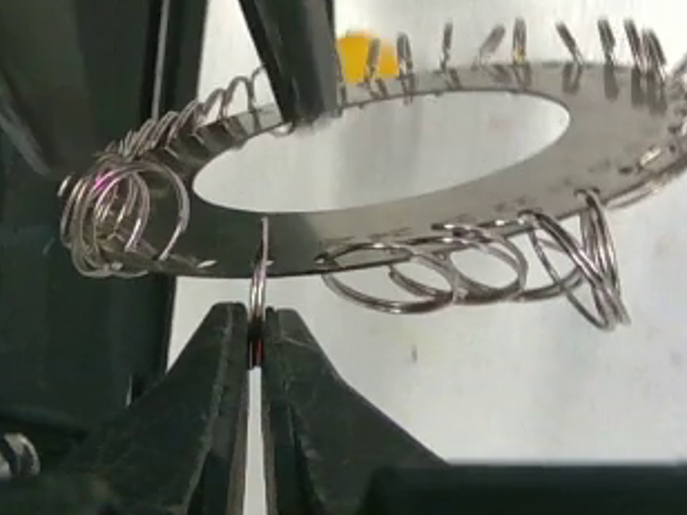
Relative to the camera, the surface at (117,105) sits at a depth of 37.5 centimeters.
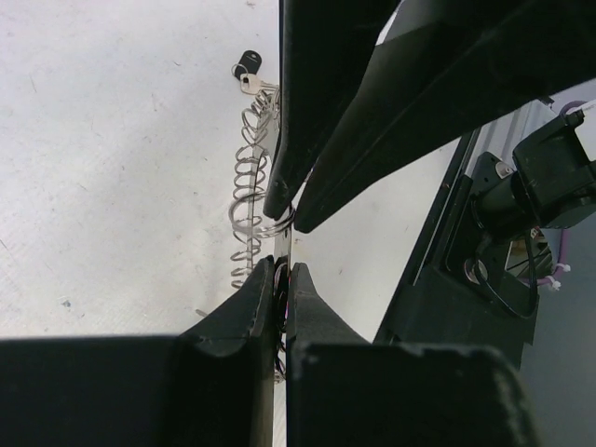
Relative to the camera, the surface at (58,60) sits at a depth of 33.7 centimeters.
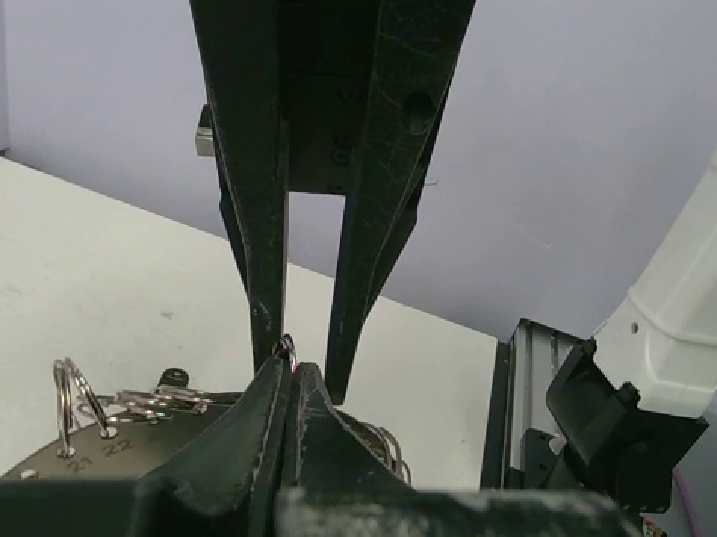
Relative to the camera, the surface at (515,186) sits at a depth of 66.6 centimeters.
